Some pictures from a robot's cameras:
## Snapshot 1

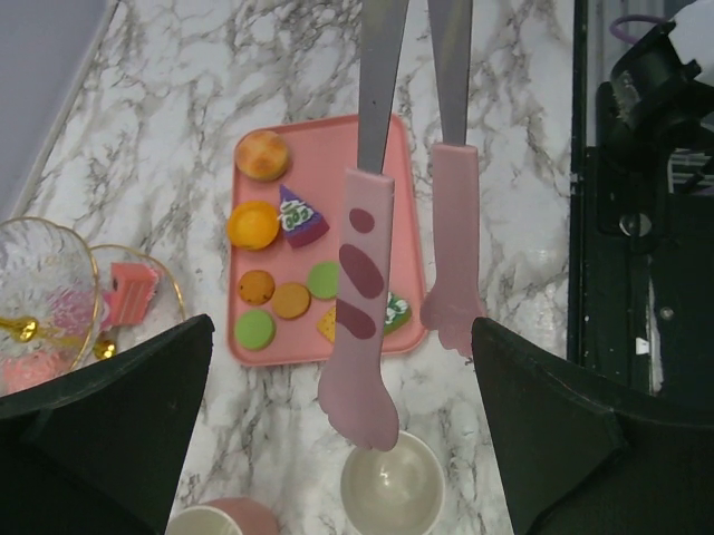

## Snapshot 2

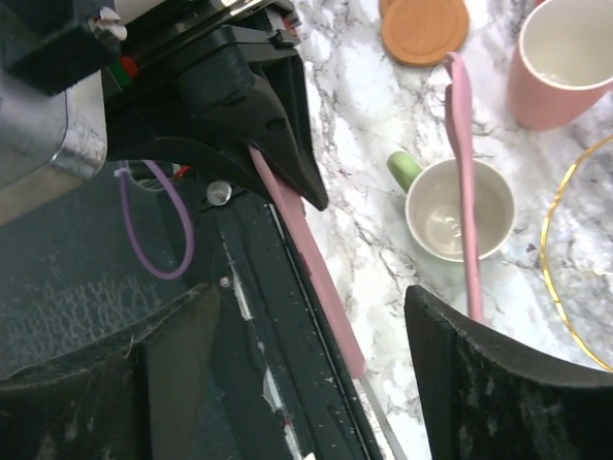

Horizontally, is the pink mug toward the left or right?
right
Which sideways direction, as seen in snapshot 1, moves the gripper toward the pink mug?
left
